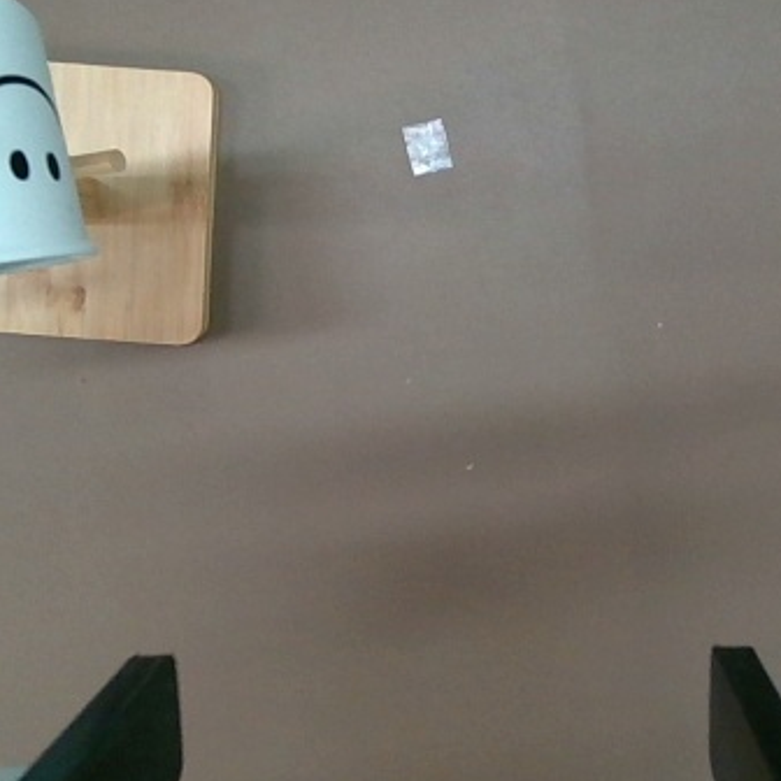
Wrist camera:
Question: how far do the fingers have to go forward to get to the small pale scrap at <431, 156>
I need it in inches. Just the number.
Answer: 15.2

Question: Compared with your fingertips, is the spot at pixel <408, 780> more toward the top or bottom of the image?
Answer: bottom

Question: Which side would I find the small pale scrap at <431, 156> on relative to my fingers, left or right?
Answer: left

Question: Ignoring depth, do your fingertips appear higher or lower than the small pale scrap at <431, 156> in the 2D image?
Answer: lower

